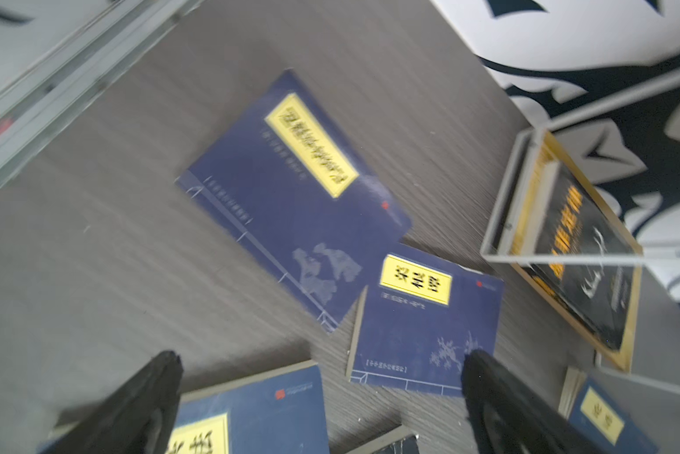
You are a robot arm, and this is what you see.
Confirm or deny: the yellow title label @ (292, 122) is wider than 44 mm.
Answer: No
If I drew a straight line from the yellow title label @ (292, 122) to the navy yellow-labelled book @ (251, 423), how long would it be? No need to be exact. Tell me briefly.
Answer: Around 224 mm.
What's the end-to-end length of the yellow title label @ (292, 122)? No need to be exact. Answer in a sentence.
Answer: My estimate is 92 mm.
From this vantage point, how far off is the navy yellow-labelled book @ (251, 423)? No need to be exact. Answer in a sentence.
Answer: That's 221 mm.
